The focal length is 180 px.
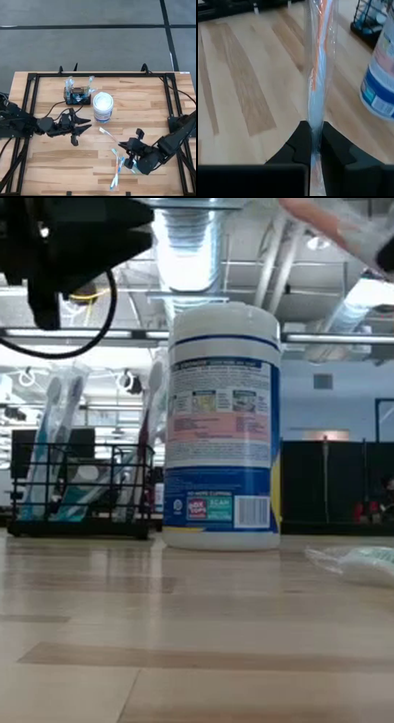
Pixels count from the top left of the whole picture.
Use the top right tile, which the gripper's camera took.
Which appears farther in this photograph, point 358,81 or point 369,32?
point 369,32

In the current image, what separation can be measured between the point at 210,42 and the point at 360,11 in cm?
37.4

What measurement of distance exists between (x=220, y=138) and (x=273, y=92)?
0.401 ft

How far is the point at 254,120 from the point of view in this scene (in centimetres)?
30.0

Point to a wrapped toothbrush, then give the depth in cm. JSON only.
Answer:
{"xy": [317, 70], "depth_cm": 9.5}

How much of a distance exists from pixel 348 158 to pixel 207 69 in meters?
0.388

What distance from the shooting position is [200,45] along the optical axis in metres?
0.431

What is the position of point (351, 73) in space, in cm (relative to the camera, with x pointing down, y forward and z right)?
(-5.2, 36.9, 11.6)

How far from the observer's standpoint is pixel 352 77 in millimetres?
362

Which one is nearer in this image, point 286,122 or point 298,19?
point 286,122

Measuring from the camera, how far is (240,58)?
0.400 meters

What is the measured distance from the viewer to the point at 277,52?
41.4cm

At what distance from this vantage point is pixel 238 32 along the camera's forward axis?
0.464 m

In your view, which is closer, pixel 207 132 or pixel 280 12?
pixel 207 132

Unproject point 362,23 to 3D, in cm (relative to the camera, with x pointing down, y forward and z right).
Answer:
(-18.2, 43.0, 16.3)

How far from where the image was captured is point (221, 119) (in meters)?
0.301

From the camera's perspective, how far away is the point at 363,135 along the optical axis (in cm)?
28.1

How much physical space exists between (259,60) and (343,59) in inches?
7.45
